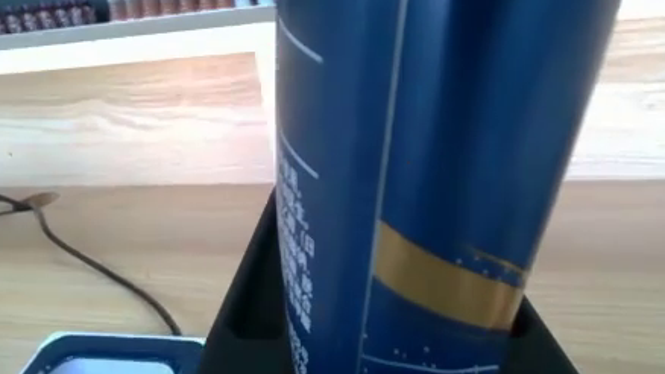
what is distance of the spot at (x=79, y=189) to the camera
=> Roughly 52 cm from the viewpoint.
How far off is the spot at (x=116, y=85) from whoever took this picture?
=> Its depth is about 45 cm.
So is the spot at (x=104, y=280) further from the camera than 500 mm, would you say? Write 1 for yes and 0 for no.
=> 0
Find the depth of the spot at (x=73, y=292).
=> Roughly 36 cm.
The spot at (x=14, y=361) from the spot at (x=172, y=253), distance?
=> ~13 cm
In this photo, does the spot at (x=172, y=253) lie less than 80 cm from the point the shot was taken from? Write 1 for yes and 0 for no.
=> 1
